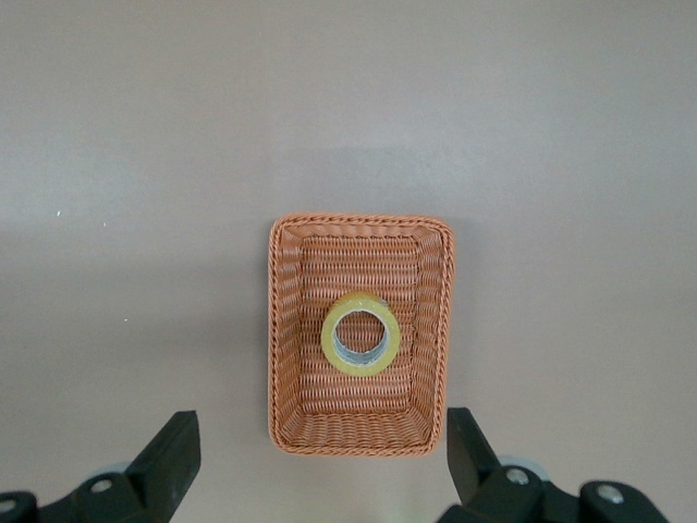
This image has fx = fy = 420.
The tape seen at x=356, y=364 — how far ahead of the fingertips along the approach axis, in cm?
Answer: 42.2 centimetres
Estimate how far the tape seen at x=356, y=364 sits to the left or right of the gripper tips. (Unit: cm)
Answer: Right by 2.2 centimetres
